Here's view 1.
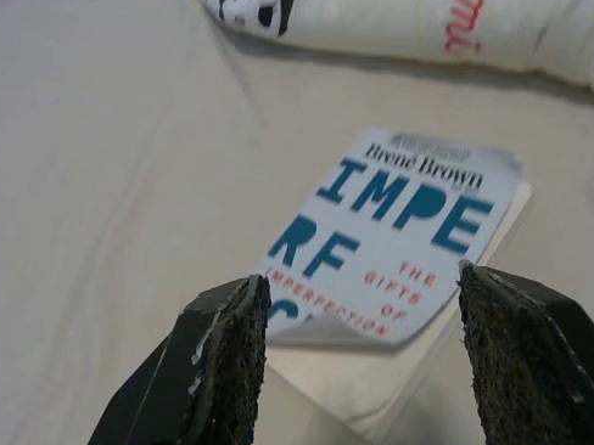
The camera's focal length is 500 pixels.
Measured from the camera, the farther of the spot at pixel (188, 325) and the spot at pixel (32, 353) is the spot at pixel (32, 353).
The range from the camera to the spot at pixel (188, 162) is 46.1 cm.
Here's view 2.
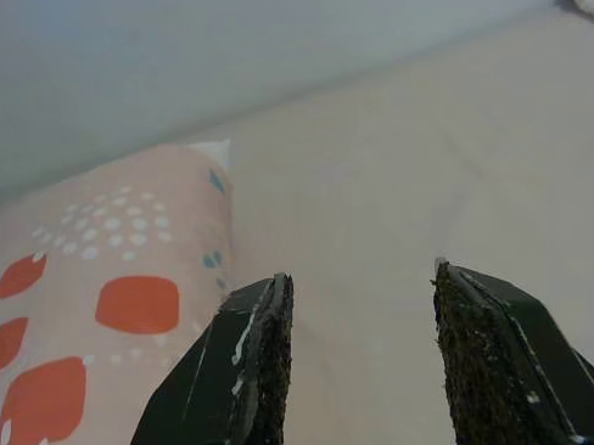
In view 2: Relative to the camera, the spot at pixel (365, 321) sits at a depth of 48.0 cm.
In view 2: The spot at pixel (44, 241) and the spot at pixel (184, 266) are 12.8 cm apart.
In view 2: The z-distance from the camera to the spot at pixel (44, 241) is 43.7 cm.
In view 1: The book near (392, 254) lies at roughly 32.7 cm from the camera.
